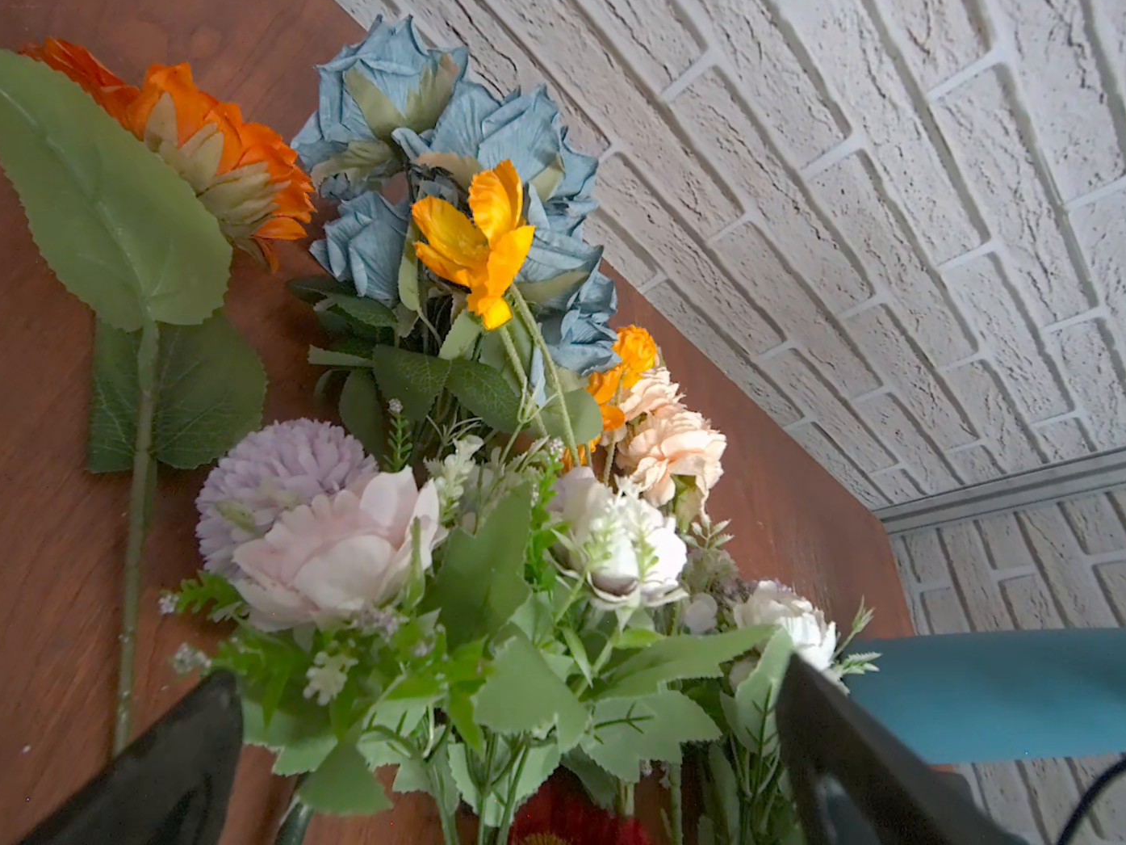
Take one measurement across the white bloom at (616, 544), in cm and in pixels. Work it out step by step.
True size ≈ 3.3 cm
Opposite edges: (591, 587), (643, 501)
Size in pixels = √((643 − 591)² + (587 − 501)²) = 100 px
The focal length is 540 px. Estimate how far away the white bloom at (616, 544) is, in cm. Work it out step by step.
Depth = focal length × true size ÷ size in pixels = 540 × 3.3 ÷ 100 = 17.8 cm
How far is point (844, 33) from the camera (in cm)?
38.6
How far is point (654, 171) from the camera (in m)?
0.48
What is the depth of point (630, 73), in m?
0.42
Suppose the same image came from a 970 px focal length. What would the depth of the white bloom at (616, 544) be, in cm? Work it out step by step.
Depth = focal length × true size ÷ size in pixels = 970 × 3.3 ÷ 100 = 32.0 cm
